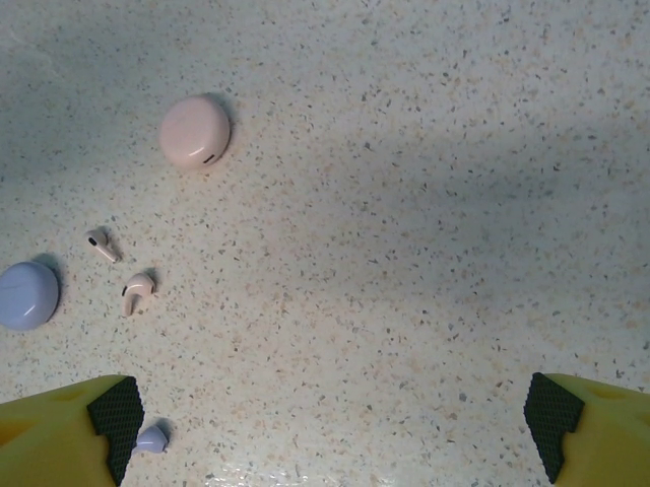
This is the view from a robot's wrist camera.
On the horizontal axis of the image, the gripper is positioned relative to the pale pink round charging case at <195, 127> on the right.
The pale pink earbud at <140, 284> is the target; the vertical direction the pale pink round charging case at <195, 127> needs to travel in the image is down.
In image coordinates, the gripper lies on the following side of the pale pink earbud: right.
